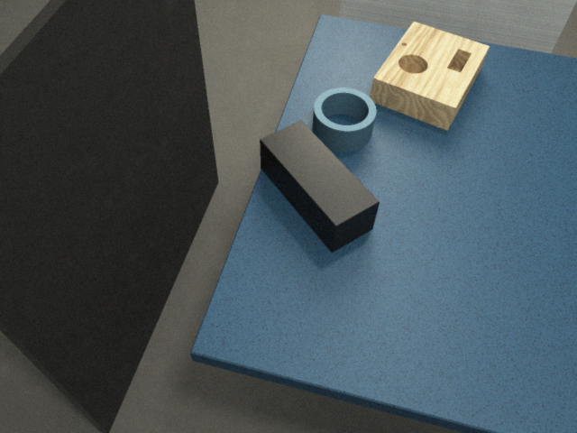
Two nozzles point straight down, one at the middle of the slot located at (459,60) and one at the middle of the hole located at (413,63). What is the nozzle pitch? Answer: approx. 83 millimeters
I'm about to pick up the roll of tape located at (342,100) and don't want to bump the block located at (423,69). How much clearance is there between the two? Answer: approx. 39 millimeters
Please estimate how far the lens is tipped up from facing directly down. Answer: approx. 36 deg
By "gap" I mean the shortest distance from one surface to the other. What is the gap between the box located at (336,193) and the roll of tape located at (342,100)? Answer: approx. 35 millimeters
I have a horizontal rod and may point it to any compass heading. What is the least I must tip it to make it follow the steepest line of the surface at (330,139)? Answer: approx. 90 deg
